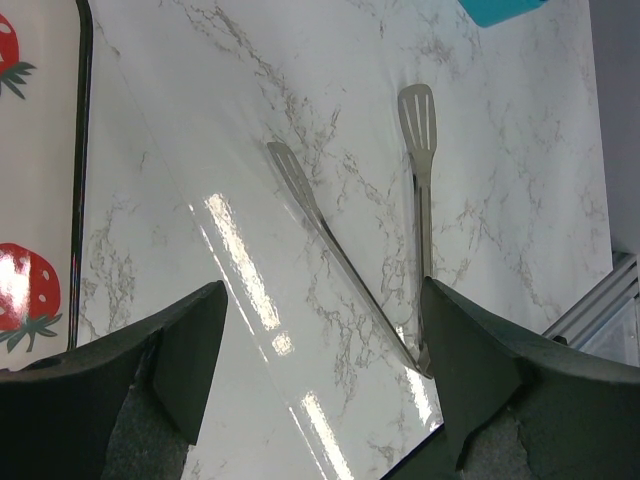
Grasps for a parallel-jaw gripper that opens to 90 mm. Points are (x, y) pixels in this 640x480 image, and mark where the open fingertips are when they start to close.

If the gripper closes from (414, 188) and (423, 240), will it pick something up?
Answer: No

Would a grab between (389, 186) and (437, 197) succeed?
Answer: Yes

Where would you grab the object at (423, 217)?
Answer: [[402, 205], [432, 204]]

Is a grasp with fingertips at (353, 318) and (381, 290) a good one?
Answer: Yes

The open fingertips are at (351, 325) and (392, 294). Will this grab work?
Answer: Yes

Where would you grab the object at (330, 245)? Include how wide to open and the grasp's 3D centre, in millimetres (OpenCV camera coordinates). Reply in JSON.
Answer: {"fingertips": [[356, 313], [377, 292]], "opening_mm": 27, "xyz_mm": [37, 55, 350]}

